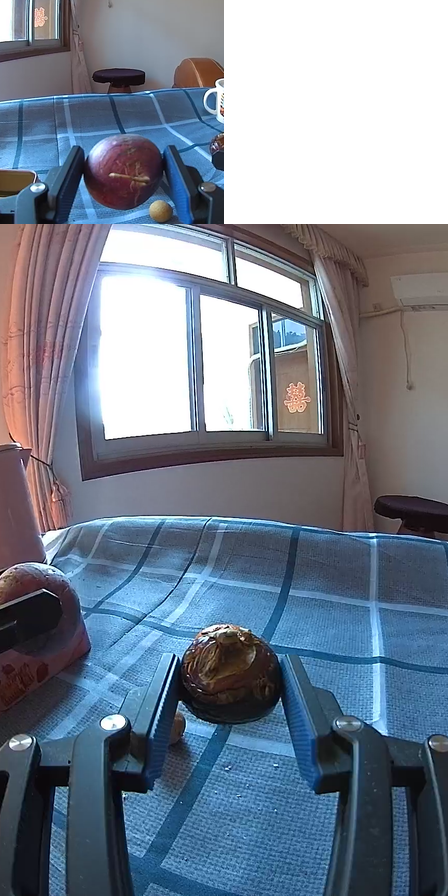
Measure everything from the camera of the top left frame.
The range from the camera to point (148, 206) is 8.4 in.
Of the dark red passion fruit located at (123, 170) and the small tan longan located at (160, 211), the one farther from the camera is the small tan longan.
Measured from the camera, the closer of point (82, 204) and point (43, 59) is point (82, 204).
